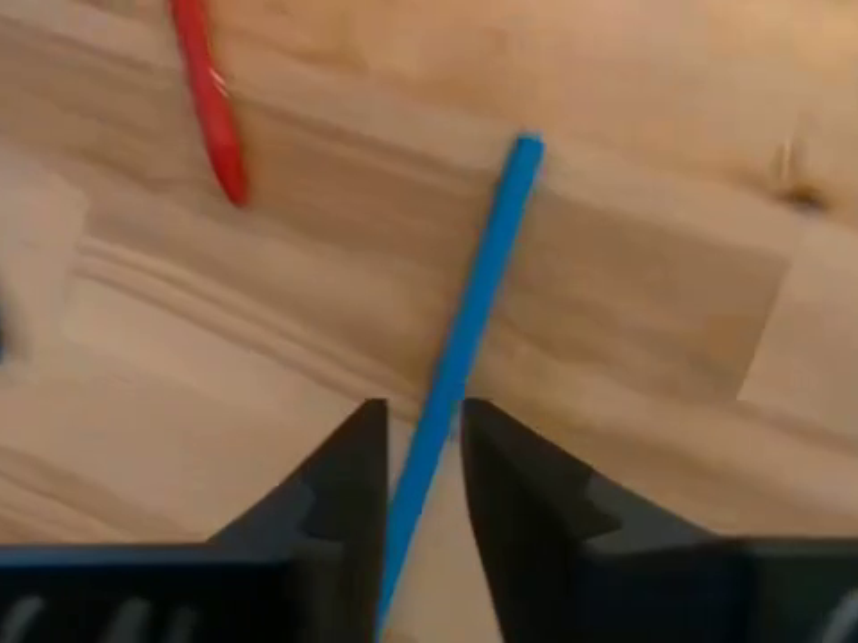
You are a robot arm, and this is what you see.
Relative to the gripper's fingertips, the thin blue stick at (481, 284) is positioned 0.016 m right, 0.014 m up and 0.042 m forward.
